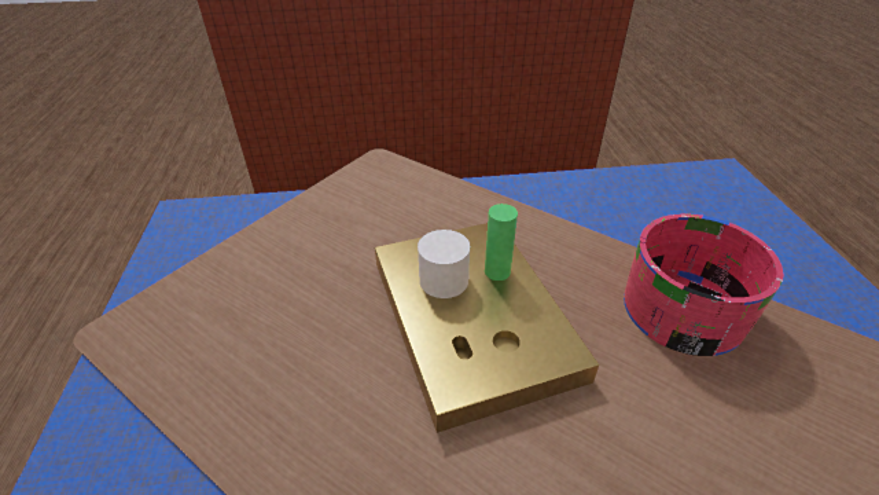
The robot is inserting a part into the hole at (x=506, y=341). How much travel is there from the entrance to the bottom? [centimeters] 0.7 cm
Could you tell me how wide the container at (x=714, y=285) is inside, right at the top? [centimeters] 8.0 cm
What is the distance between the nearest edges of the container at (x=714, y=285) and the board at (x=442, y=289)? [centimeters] 5.3 cm
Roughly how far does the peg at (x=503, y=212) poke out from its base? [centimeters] 5.4 cm
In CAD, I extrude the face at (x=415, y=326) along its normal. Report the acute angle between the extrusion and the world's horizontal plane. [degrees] 90 degrees
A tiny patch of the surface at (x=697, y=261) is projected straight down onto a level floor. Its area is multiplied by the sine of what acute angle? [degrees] 3 degrees
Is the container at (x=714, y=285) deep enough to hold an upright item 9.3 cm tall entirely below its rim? No
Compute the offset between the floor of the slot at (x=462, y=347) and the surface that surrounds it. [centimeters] 1.2 cm
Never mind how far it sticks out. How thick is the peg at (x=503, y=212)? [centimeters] 1.9 cm
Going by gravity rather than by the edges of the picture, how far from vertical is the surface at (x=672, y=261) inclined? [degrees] 4 degrees
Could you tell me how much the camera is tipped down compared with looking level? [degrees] 41 degrees
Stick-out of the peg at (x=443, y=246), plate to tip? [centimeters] 3.3 cm
